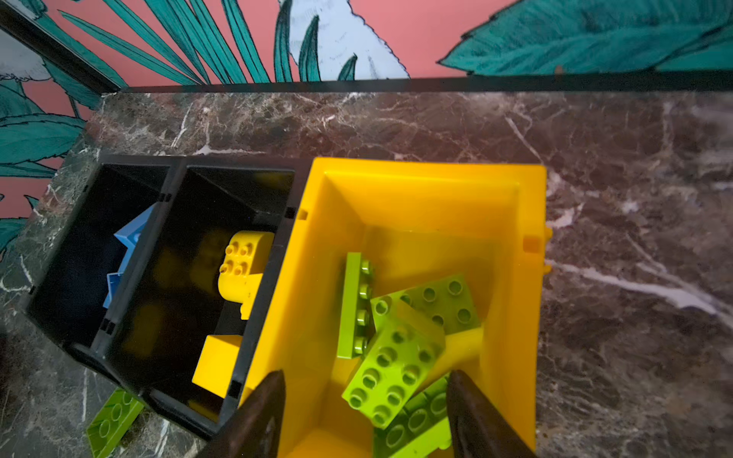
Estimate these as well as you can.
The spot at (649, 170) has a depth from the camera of 16.5 cm.
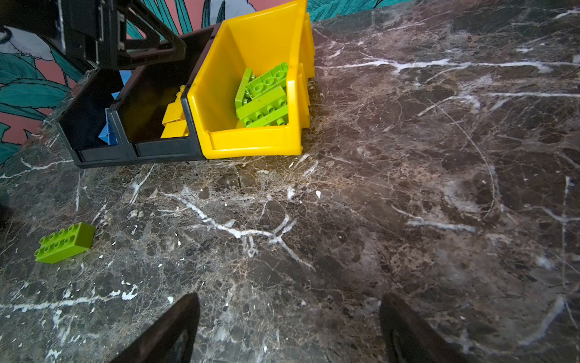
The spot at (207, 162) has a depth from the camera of 28.2 cm.
